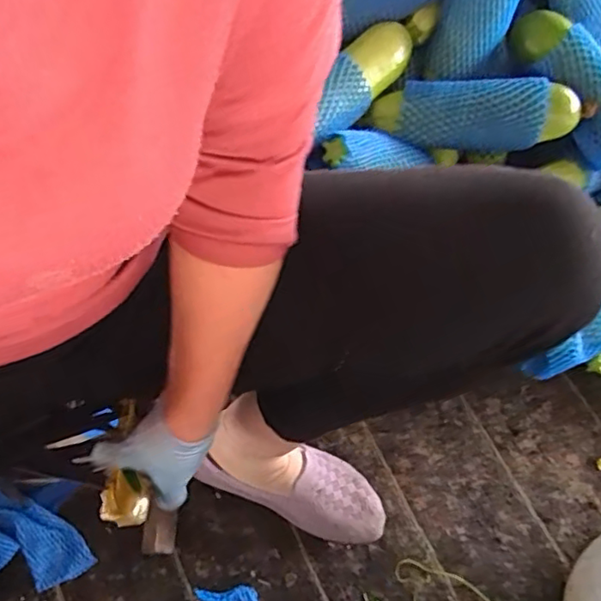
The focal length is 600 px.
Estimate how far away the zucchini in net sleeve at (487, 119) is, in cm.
72.1
